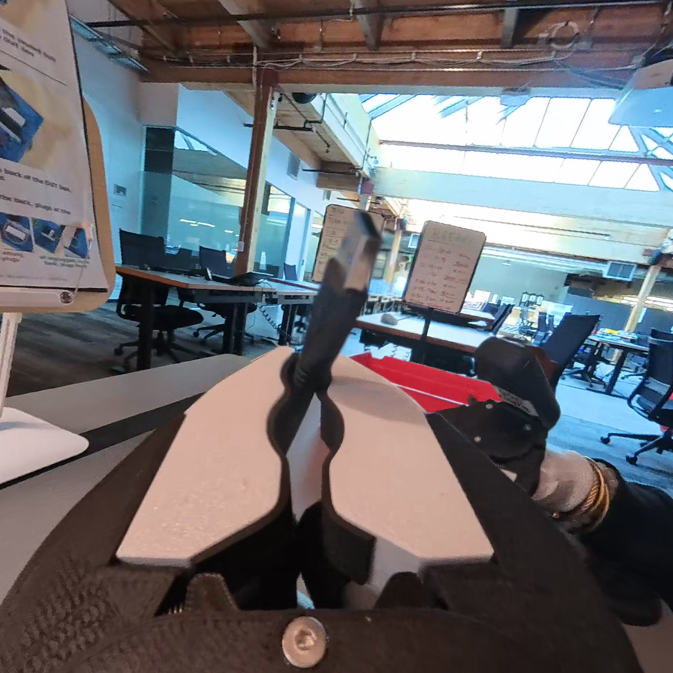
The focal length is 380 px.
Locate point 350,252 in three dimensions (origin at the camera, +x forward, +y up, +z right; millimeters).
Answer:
(92, 19, 3)

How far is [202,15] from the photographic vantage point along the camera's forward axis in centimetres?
459.8

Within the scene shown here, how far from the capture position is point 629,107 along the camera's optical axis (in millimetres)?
3381

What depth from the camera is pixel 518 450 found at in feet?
1.043

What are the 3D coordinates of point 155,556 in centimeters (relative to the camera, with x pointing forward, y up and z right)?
(5.7, -3.7, -3.0)

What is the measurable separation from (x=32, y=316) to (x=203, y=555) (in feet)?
15.918

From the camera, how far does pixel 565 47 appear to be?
3.725 m

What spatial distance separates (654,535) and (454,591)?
429mm

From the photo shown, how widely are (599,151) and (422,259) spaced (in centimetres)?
516.7

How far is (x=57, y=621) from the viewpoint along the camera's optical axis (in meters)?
0.048

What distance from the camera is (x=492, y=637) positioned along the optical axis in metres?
0.047

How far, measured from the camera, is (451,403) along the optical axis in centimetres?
50.2

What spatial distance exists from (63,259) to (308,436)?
366mm

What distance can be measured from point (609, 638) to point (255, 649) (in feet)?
0.160

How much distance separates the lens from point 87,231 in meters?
0.403

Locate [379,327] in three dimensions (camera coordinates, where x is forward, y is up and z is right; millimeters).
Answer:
(1935, 25, 205)

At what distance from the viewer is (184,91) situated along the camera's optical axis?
202.98 inches
